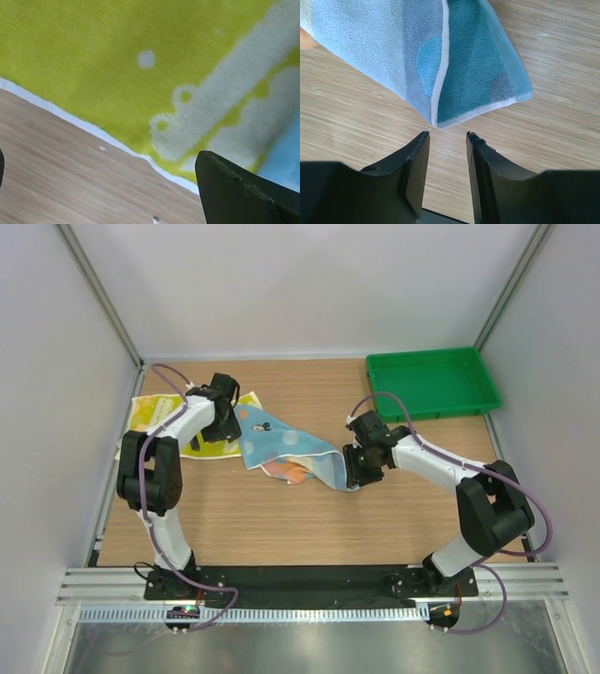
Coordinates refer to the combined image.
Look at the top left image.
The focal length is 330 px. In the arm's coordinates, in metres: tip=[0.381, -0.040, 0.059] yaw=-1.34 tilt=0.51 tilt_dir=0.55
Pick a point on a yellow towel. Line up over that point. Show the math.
Yellow towel: pixel (92, 15)
Where the gripper would land: (116, 120)
Error right in the picture ≈ -0.012 m
Error up in the picture ≈ 0.058 m
Picture right, in the arm's axes = (cos(yaw), sin(yaw)) = (cos(-1.34), sin(-1.34)) = (0.229, -0.973)
Picture up, in the arm's axes = (-sin(yaw), cos(yaw)) = (0.973, 0.229)
Move = error right × picture right + error up × picture up = -0.012 × (0.229, -0.973) + 0.058 × (0.973, 0.229) = (0.054, 0.025) m
Goal = tip + move = (0.381, -0.040) + (0.054, 0.025) = (0.435, -0.015) m
Length of the move = √(0.054² + 0.025²) = 0.060 m
Lined up to begin with (within 0.02 m)? 0.060 ≥ 0.02, so no
